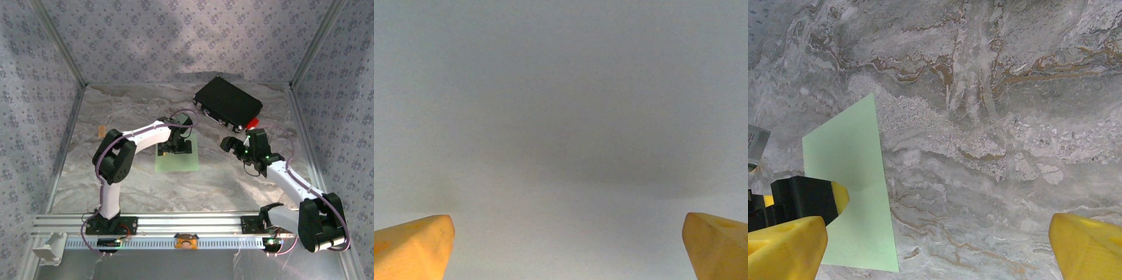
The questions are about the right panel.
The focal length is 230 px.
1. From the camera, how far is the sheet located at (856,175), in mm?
279mm
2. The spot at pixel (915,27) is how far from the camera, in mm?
229mm
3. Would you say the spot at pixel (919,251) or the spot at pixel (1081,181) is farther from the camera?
the spot at pixel (919,251)
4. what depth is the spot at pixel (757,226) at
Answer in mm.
193mm
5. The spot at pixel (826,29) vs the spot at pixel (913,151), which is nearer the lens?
the spot at pixel (913,151)
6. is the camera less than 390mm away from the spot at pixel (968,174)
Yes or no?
yes
